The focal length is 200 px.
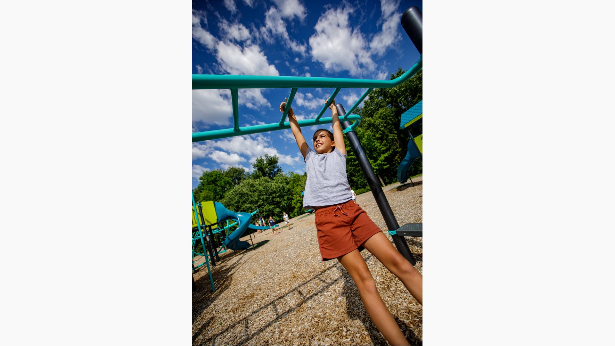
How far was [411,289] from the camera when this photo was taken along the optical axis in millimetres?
1298

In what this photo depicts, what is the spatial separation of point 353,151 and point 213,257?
5.56m

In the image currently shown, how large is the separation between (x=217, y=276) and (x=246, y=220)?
3062 mm

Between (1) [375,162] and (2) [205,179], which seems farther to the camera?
(2) [205,179]

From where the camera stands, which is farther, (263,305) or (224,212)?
(224,212)

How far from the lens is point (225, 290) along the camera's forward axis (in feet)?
13.5

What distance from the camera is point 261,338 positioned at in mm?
2197

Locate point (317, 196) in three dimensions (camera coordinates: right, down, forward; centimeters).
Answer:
(8, 18, 149)

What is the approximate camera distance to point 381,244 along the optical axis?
135 cm

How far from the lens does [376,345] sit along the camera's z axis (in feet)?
5.69

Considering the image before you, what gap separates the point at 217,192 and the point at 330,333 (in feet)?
129

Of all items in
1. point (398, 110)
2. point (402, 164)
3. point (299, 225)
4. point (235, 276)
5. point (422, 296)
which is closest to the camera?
point (422, 296)

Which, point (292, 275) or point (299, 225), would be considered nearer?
point (292, 275)

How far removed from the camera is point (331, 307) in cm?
237

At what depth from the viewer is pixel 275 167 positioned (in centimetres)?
3684

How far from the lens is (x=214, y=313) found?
3135 mm

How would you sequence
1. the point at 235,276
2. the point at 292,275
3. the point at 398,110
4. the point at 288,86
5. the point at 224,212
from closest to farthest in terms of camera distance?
1. the point at 288,86
2. the point at 292,275
3. the point at 235,276
4. the point at 224,212
5. the point at 398,110

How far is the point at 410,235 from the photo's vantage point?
178 cm

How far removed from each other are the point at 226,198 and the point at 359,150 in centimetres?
2393

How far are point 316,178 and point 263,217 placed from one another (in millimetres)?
22864

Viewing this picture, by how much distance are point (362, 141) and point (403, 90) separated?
10236mm

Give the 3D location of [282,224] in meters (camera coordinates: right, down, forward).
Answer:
(-2.25, 4.51, 17.53)

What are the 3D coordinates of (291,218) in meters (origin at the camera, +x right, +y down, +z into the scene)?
(-1.88, 5.44, 24.02)
